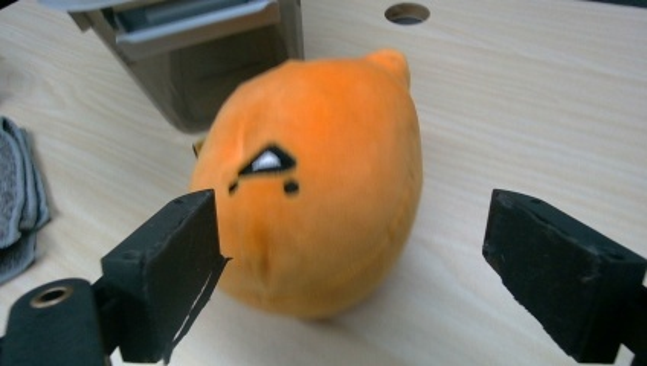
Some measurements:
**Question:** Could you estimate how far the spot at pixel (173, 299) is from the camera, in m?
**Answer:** 0.068 metres

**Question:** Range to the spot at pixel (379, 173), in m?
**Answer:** 0.128 metres

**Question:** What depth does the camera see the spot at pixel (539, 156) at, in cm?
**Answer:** 24.1 centimetres

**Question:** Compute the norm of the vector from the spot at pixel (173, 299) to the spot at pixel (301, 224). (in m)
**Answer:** 0.058 metres

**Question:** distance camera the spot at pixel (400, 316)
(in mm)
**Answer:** 187 millimetres

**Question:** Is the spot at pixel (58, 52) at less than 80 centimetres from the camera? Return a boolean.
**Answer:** true

